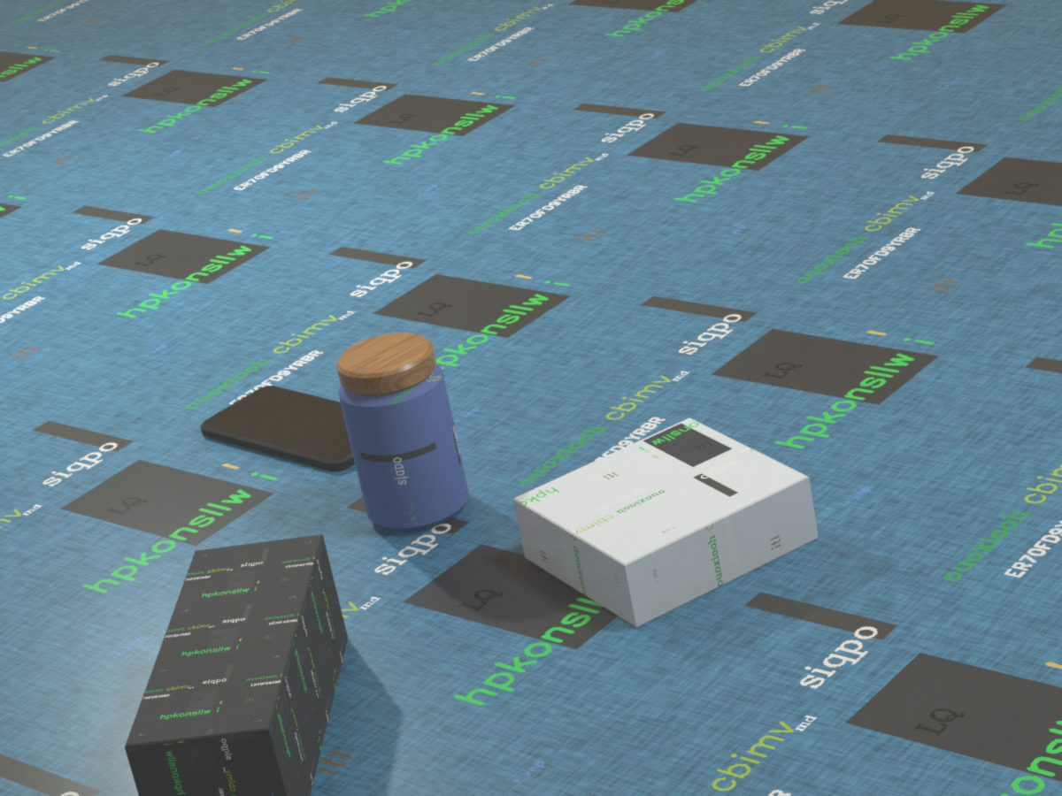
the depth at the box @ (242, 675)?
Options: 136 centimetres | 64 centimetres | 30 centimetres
136 centimetres
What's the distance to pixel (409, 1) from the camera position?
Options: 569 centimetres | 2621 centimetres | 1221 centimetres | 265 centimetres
265 centimetres
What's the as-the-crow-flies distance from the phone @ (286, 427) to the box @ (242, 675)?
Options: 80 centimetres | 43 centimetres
43 centimetres
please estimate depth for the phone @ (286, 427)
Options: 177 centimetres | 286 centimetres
177 centimetres
